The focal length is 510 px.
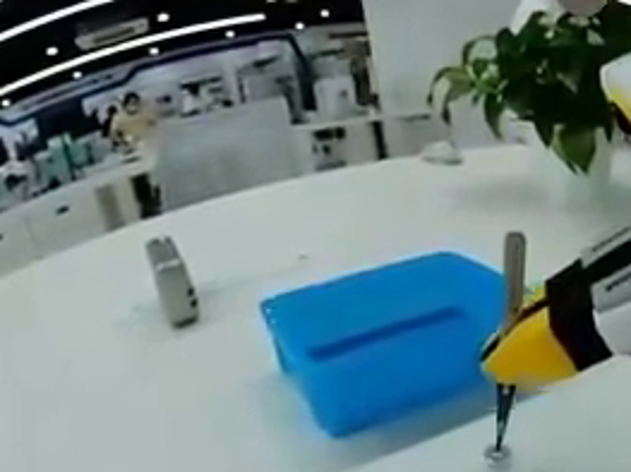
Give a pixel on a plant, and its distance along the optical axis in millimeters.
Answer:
(555,73), 642 millimeters

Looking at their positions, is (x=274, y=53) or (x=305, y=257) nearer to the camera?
(x=305, y=257)

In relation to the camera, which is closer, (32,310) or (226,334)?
(226,334)

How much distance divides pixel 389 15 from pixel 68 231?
2495 millimetres

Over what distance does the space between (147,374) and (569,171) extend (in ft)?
2.196

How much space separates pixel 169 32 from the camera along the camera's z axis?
500.3 cm

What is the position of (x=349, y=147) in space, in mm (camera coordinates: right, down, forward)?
(278, -761, 4242)

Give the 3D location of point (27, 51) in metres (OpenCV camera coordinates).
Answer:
(-2.843, -2.209, 4.514)

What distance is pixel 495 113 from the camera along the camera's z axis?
0.776 m

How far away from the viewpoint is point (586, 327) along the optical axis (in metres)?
0.185

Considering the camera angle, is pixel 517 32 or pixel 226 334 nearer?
pixel 226 334

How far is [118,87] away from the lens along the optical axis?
5.055 meters

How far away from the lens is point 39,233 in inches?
92.59

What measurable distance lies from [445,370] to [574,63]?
1.764ft

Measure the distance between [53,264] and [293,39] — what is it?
198.75 inches

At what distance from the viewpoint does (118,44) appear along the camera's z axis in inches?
192.53

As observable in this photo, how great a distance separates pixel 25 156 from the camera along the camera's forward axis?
4945 mm

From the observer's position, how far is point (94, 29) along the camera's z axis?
4.709 m
